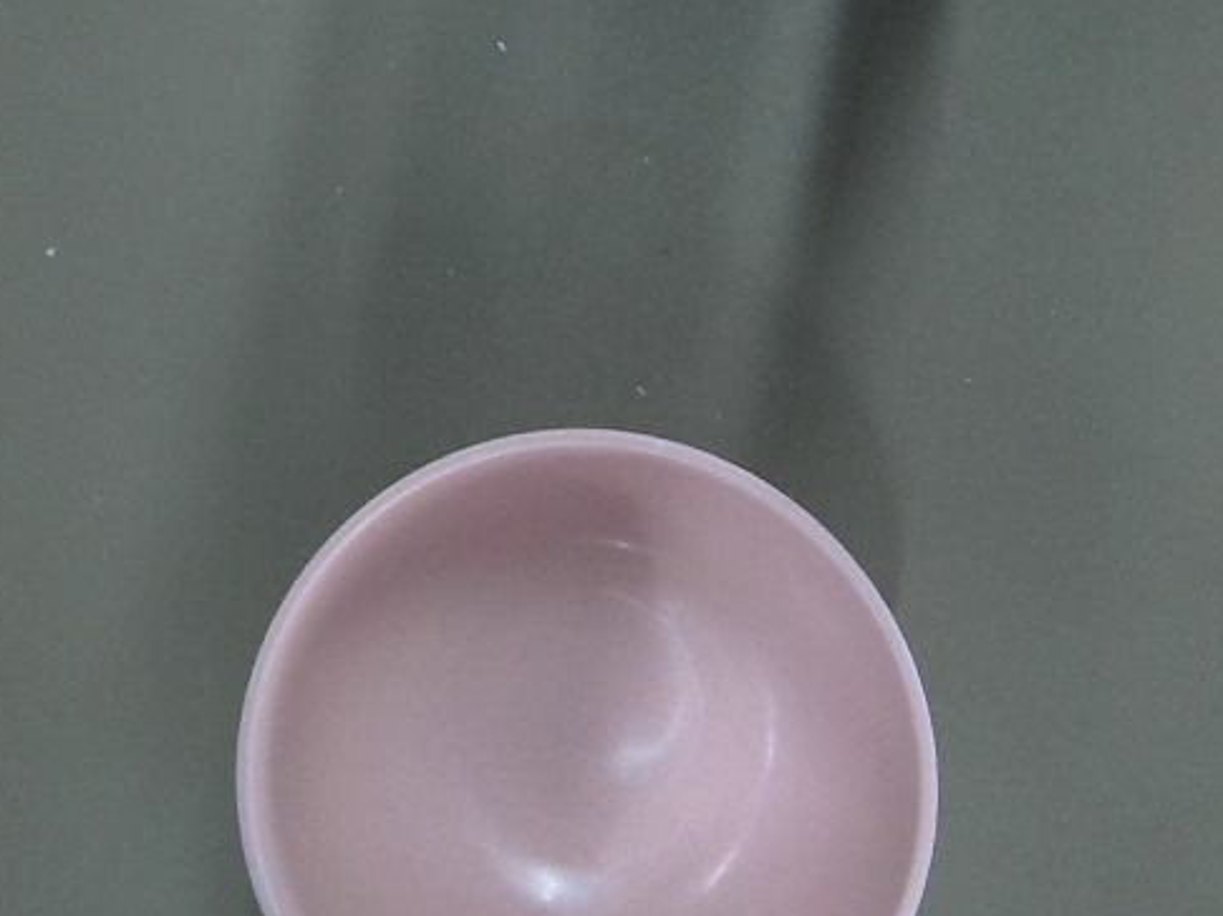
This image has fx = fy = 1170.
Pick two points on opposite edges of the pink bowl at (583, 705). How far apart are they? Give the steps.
Real span ≈ 13.3 cm
Edge pixels: (248, 697), (921, 697)
Apparent span = 921 - 248 = 673 px
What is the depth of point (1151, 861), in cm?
27.1
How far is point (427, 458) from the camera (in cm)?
28.5
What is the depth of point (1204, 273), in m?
0.275
